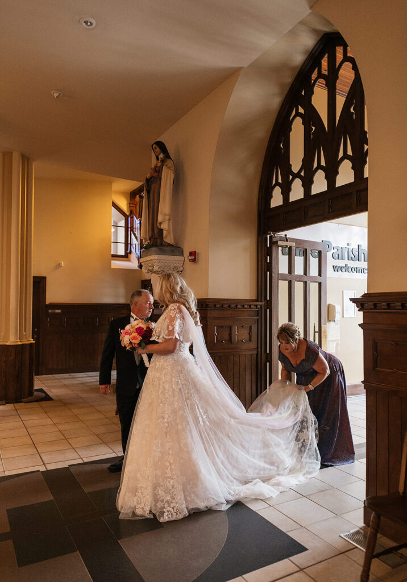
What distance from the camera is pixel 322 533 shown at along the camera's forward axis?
291 centimetres

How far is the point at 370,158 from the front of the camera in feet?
10.3

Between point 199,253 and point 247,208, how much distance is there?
0.86 m

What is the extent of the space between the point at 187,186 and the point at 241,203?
828 millimetres

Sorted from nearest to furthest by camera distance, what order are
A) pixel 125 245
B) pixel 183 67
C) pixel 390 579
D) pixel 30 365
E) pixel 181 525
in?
pixel 390 579, pixel 181 525, pixel 183 67, pixel 30 365, pixel 125 245

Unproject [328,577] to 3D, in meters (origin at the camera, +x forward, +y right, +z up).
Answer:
(2.44, 0.71, -1.63)

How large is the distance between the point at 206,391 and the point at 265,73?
11.8 feet

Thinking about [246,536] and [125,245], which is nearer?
[246,536]

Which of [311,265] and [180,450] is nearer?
[180,450]

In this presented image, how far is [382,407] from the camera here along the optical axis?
9.74 feet

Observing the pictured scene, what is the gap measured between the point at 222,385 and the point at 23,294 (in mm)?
5240

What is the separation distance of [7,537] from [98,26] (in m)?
4.24

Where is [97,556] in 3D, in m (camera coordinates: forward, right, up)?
(2.63, -0.65, -1.63)

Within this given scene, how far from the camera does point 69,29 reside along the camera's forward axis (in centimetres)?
402

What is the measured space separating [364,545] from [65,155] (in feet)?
23.3

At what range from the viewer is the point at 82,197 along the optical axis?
1093cm

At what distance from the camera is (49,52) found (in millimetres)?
4406

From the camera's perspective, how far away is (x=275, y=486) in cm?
358

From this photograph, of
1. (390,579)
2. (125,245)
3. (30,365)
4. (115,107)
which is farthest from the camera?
(125,245)

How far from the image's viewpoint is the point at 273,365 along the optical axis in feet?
18.5

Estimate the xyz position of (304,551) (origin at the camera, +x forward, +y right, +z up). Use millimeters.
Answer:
(2697, 637, -1636)

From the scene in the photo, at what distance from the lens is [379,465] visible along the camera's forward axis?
9.85ft

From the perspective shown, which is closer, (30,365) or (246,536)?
(246,536)
